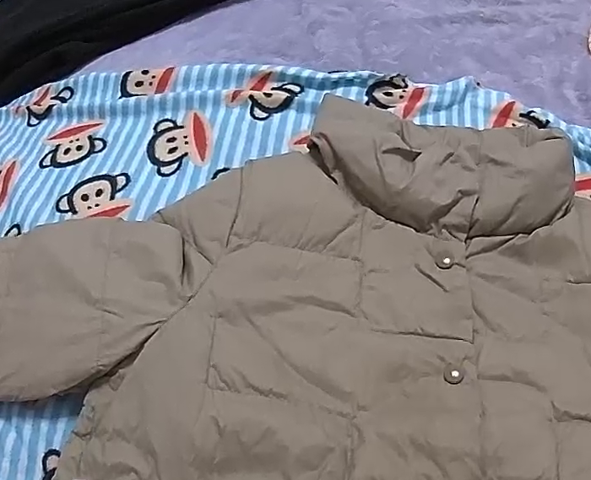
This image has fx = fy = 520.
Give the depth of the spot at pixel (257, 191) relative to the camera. 0.433 m.
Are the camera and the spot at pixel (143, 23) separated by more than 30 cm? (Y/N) Y.
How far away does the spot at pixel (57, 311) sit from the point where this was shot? 0.377 m.
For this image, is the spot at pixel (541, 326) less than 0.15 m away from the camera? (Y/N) N.
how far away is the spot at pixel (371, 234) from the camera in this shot 0.410 m.
